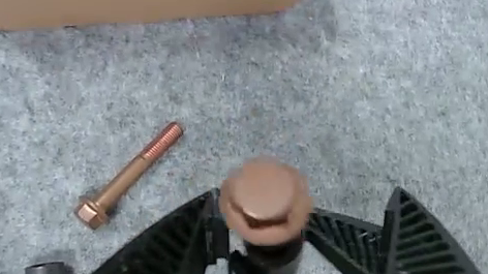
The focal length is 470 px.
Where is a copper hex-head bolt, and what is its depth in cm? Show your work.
Pixel: (92, 210)
Opposite edges: (84, 221), (180, 125)
Size in pixels = √((180 − 84)² + (221 − 125)²) = 136 px
True size ≈ 7.4 cm
Distance from the camera = focal length × true size / size in pixels = 470 × 7.4 / 136 = 25.6 cm
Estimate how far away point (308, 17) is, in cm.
34.1
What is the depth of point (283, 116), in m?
0.311
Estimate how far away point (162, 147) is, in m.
0.271
